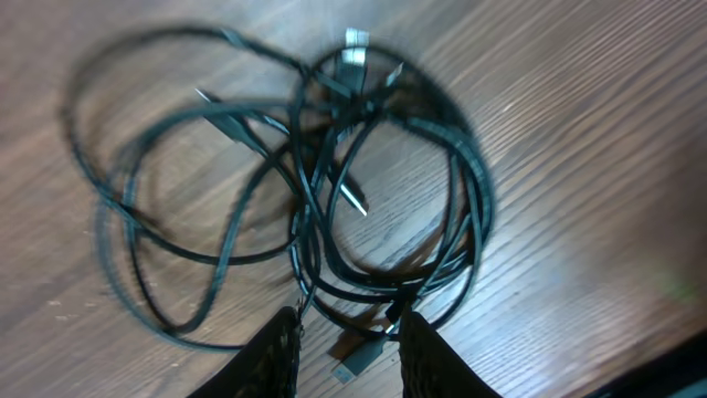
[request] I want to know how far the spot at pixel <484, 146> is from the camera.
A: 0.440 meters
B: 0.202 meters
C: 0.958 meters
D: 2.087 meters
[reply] B
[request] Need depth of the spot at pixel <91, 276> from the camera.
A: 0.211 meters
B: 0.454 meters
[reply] A
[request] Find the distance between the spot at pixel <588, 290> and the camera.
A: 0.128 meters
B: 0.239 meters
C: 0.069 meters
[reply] B
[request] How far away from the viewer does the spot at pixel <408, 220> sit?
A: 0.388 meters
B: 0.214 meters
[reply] B
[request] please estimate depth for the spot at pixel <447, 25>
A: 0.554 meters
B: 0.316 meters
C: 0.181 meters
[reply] C
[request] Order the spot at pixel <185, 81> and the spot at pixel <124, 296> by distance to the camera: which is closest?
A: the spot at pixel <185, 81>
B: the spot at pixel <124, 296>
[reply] A
